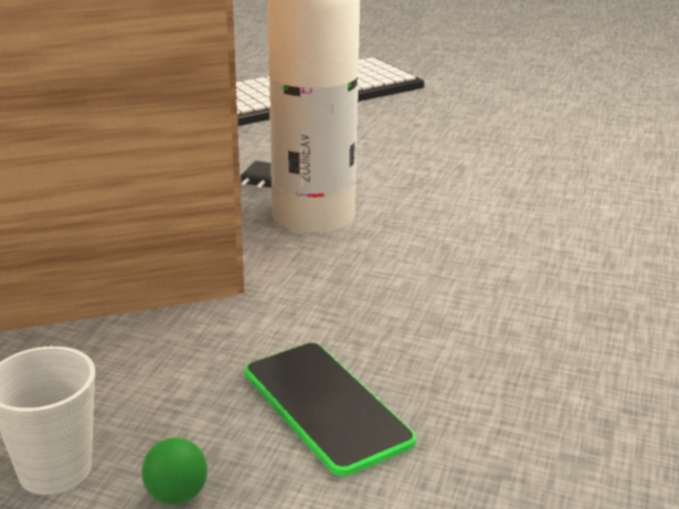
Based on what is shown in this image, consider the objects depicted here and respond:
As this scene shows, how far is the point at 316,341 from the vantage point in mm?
778

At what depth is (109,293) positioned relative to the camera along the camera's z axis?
2.617 feet

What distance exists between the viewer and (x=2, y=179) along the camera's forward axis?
2.367ft

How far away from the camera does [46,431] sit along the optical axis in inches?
22.87

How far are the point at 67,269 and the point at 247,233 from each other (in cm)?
22.1

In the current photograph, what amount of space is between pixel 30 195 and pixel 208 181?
14.5cm

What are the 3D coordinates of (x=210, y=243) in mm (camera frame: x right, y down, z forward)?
(-113, -10, 806)

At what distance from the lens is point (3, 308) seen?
77.4cm

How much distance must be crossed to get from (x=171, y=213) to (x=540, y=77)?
79.8 centimetres

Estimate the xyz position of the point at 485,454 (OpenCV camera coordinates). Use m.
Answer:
(0.102, 0.140, 0.660)

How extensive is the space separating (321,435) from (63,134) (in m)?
0.308

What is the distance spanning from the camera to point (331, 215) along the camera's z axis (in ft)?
3.104

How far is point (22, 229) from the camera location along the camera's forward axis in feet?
2.447

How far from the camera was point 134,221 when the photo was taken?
2.537 feet
